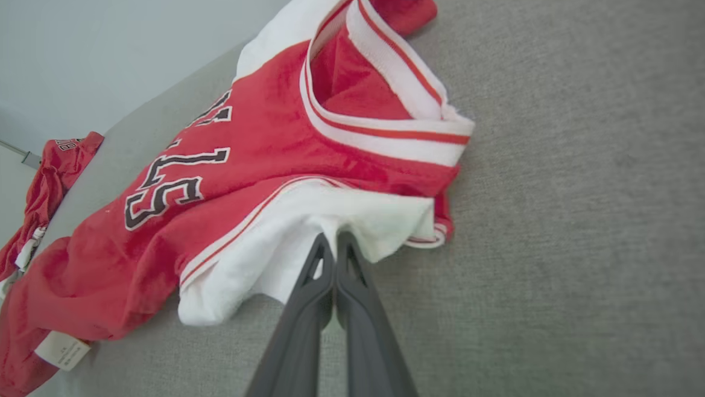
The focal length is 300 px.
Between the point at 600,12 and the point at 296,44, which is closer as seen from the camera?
the point at 600,12

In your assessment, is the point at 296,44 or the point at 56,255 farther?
the point at 56,255

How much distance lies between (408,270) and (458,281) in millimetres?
20

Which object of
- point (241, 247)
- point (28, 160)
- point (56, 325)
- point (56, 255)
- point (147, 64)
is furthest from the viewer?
point (28, 160)

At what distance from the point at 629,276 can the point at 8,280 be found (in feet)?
2.285

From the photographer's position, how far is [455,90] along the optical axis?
15.9cm

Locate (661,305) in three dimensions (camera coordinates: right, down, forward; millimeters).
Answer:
(95, 33, 91)

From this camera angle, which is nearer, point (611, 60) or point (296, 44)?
point (611, 60)

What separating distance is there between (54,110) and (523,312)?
126.8 cm

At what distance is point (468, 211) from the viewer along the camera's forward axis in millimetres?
129

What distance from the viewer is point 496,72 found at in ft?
0.502

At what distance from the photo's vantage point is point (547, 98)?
13.5 centimetres

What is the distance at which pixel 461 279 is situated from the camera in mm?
120

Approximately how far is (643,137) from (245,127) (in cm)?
19.5

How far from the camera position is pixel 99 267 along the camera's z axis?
0.202 m

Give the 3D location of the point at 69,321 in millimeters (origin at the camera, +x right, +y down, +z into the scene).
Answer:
(-197, 86, 190)

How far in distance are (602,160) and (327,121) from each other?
0.118 metres

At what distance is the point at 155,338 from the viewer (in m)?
0.188

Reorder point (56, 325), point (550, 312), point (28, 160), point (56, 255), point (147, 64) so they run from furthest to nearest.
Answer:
point (28, 160), point (147, 64), point (56, 255), point (56, 325), point (550, 312)

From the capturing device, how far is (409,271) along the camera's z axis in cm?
12.9

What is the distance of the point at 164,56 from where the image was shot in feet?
2.211

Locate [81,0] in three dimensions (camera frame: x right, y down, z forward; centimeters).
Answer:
(-56.2, -41.2, 55.8)

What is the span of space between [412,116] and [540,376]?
0.388ft
